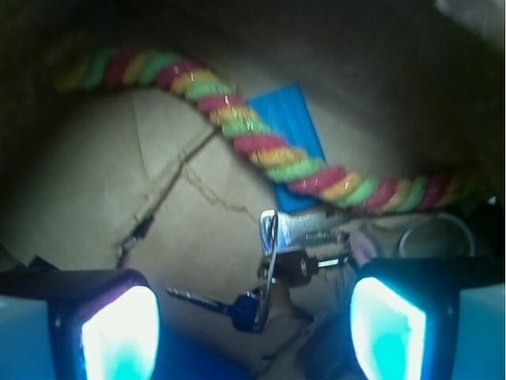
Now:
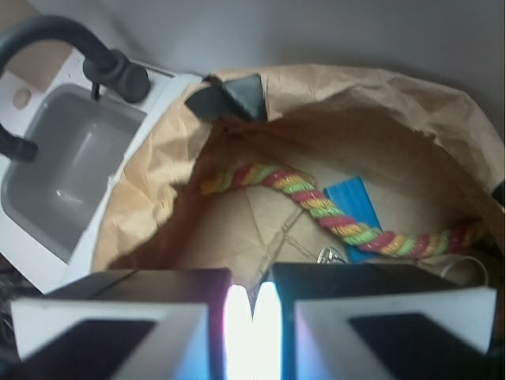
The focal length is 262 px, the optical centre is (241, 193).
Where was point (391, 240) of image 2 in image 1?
[340, 179]
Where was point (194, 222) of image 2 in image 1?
[47, 135]
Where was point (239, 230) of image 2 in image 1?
[114, 154]
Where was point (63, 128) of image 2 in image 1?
out of view
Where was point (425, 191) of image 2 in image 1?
[393, 123]
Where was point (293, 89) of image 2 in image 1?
out of view
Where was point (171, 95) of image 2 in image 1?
out of view
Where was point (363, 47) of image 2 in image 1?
out of view
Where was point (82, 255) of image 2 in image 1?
out of view
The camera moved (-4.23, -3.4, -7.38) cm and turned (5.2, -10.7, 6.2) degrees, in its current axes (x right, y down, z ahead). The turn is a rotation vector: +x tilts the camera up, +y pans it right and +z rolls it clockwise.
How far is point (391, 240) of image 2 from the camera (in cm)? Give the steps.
Same point in image 1: (340, 179)
Lens distortion: too large to triangulate
Depth: about 17.7 cm
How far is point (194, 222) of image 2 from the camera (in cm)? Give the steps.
Same point in image 1: (47, 135)
Lens distortion: too large to triangulate
Depth: about 23.4 cm
